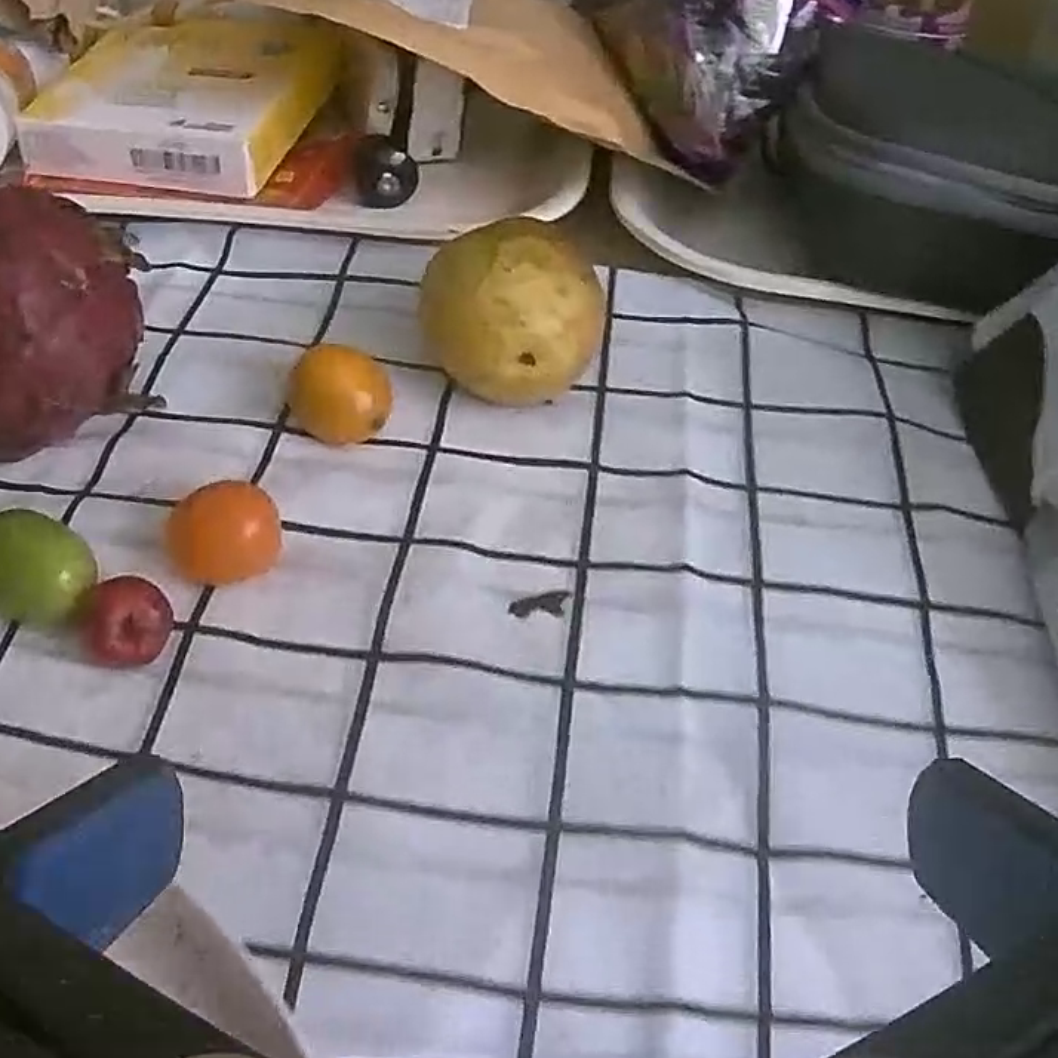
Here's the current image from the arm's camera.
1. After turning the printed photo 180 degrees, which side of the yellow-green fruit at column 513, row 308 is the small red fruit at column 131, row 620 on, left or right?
right
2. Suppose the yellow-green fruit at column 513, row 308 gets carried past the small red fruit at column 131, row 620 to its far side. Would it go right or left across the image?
left
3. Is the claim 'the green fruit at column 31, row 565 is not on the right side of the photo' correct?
yes
